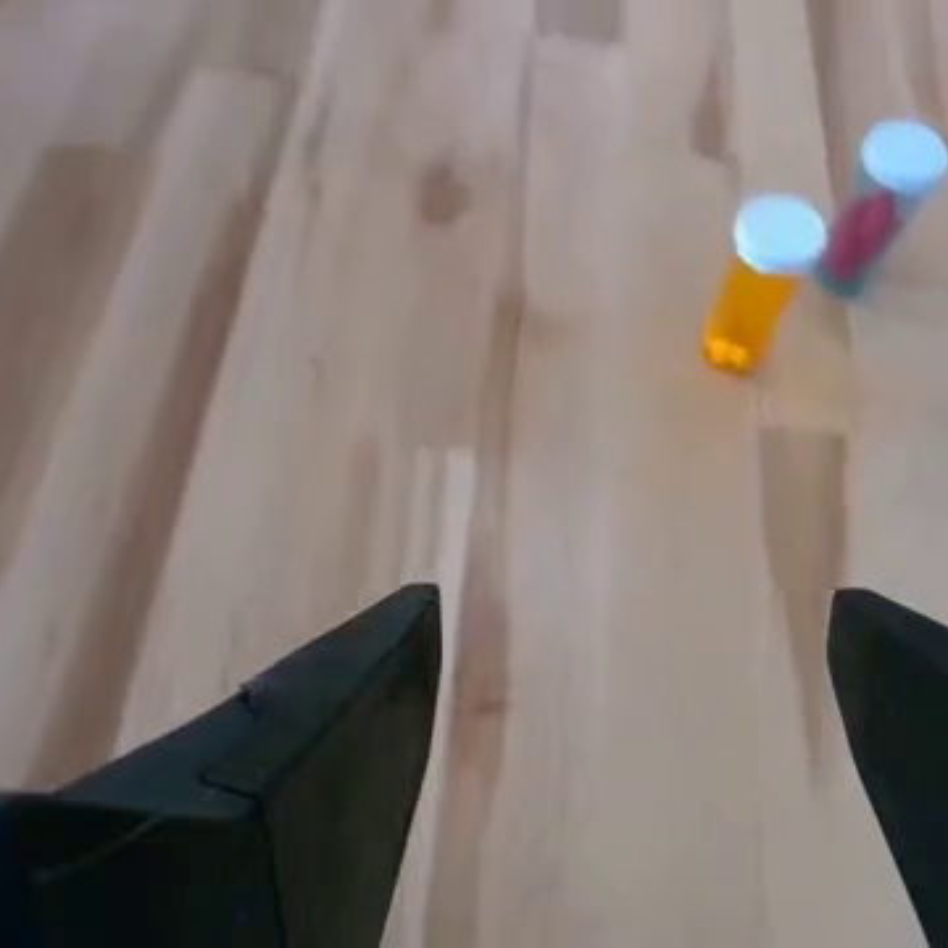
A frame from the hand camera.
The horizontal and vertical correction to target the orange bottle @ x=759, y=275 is 1.8in right and 1.0in up.
